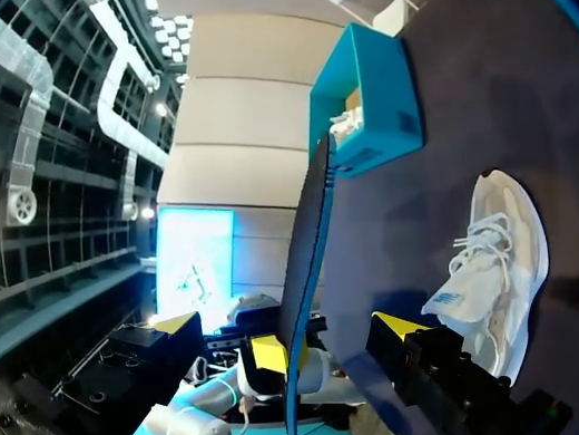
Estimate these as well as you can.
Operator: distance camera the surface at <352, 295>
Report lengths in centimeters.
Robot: 68.1
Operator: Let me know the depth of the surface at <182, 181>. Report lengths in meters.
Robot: 1.919
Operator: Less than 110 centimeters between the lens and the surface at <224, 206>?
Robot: No.
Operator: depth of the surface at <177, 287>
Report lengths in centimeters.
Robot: 168.6
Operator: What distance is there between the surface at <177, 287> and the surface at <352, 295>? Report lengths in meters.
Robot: 1.526
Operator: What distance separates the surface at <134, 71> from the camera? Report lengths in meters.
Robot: 3.806
